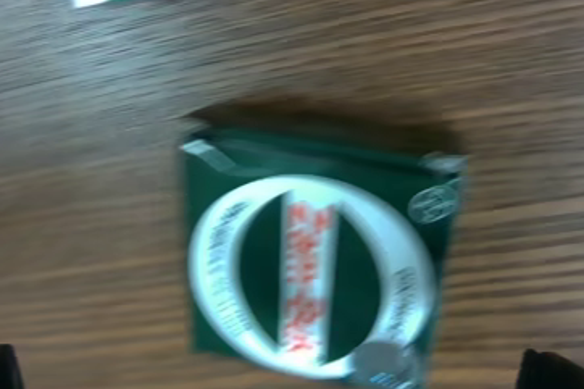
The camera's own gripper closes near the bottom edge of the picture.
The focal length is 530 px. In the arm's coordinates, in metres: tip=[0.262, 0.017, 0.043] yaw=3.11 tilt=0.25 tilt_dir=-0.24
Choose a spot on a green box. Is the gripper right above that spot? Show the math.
Green box: pixel (320, 267)
Where the gripper would land: (312, 288)
Error right in the image ≈ 0.002 m
Error up in the image ≈ 0.006 m
Image right, in the arm's axes = (cos(yaw), sin(yaw)) = (cos(3.11), sin(3.11)) = (-1.000, 0.032)
Image up, in the arm's axes = (-sin(yaw), cos(yaw)) = (-0.032, -1.000)
Move = error right × image right + error up × image up = 0.002 × (-1.000, 0.032) + 0.006 × (-0.032, -1.000) = (-0.002, -0.006) m
Goal = tip + move = (0.262, 0.017) + (-0.002, -0.006) = (0.260, 0.011) m
Distance to move = √((-0.002)² + (-0.006)²) = 0.006 m
Lined up (within 0.02 m)? 0.006 < 0.02, so yes
